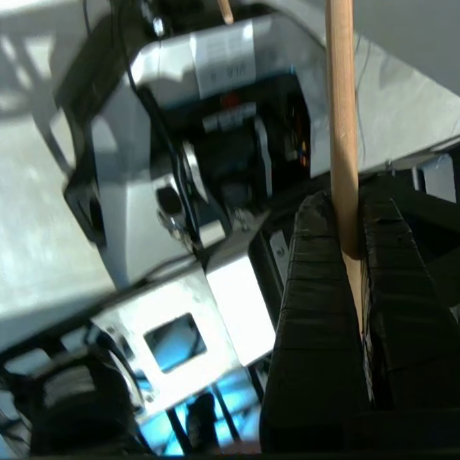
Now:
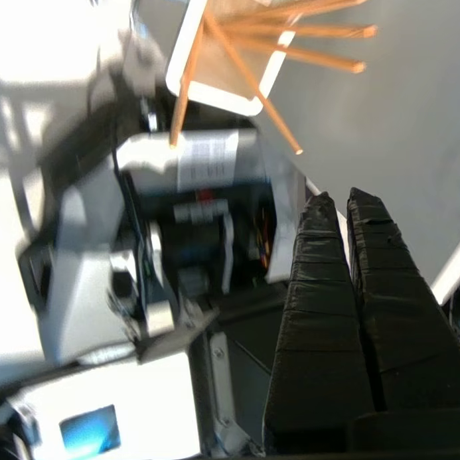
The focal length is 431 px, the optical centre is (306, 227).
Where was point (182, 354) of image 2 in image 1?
[244, 255]
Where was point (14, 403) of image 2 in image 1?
[99, 324]
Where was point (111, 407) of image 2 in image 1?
[187, 315]
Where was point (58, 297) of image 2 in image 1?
[112, 228]
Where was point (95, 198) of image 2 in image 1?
[121, 123]
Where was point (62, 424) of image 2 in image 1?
[146, 336]
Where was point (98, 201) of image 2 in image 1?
[125, 125]
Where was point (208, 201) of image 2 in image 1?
[236, 106]
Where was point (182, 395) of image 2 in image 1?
[252, 296]
